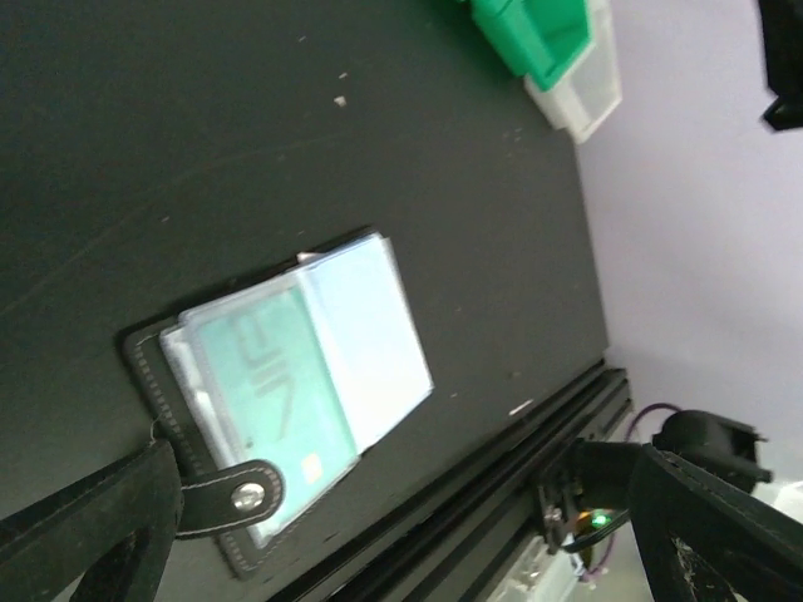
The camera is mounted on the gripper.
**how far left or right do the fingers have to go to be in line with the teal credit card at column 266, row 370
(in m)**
0.057 m to the left.

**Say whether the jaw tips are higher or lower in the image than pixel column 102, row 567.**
In the image, the jaw tips appear higher than pixel column 102, row 567.

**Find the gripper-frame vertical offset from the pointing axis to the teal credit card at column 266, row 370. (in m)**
It's 0.038 m down in the gripper's frame.

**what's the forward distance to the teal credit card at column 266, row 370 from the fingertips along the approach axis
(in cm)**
9.4 cm from the fingertips.

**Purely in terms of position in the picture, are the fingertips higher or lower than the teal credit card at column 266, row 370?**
The fingertips are lower in the picture.

